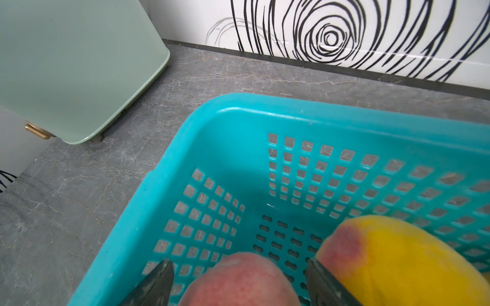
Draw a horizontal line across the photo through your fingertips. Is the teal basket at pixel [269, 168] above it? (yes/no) Yes
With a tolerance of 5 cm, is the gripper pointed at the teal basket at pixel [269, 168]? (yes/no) Yes
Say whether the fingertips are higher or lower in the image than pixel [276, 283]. Higher
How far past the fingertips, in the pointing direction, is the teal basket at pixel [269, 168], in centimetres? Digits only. 5.2
